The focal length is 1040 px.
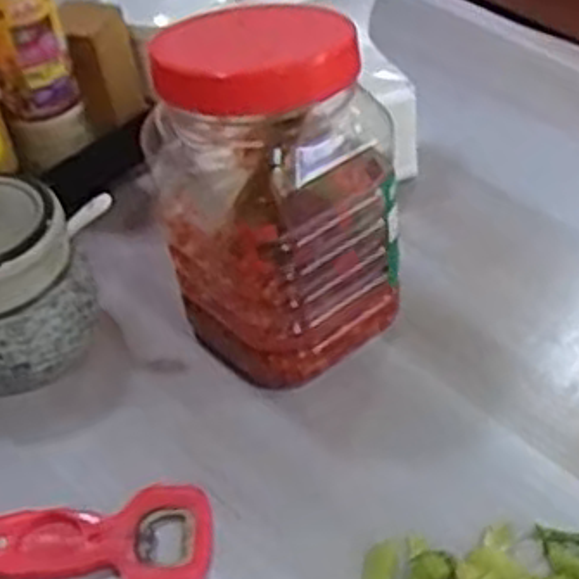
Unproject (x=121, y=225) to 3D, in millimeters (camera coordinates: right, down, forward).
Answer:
(-103, -38, 657)

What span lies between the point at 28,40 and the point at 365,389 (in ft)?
0.899

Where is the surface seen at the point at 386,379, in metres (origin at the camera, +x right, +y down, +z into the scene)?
(0.050, 0.046, 0.531)

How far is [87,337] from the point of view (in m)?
0.545

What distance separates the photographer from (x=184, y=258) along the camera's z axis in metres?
0.528

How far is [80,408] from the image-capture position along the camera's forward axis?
0.535 meters

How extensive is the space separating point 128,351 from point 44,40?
18.6cm

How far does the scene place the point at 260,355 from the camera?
51.4cm

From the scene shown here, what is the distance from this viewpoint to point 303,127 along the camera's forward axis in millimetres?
450

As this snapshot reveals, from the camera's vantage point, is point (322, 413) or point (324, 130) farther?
point (322, 413)

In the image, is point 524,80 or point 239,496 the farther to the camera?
point 524,80

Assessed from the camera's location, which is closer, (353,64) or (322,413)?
(353,64)

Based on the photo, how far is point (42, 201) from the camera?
0.518 metres

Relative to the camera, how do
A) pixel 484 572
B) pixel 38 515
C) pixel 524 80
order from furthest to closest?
pixel 524 80 > pixel 38 515 > pixel 484 572

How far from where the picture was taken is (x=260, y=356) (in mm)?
515

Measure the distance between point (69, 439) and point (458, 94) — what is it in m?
0.363

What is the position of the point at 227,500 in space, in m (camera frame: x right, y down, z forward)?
(-0.029, 0.099, 0.482)

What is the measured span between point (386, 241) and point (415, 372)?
2.85 inches

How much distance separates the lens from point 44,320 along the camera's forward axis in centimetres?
51.3

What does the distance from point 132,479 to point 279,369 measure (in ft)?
0.296

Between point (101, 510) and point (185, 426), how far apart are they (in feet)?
0.203

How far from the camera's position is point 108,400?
1.765 feet

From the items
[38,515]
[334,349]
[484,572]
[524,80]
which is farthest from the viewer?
[524,80]
